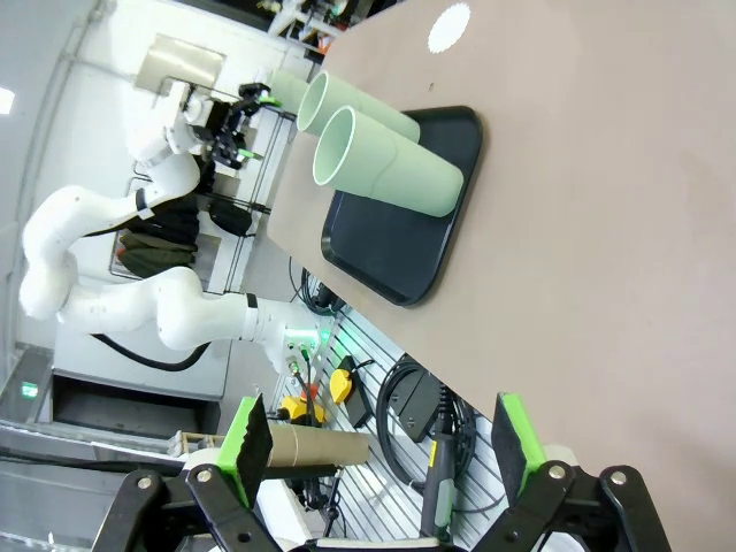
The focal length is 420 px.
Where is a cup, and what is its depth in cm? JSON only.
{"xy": [363, 160], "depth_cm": 39.1}
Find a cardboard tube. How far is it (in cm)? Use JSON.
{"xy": [300, 445], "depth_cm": 69.0}
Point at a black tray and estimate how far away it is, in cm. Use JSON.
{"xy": [389, 246], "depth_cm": 57.9}
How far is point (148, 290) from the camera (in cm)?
85.7
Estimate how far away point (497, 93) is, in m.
0.443
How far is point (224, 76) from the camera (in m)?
3.682
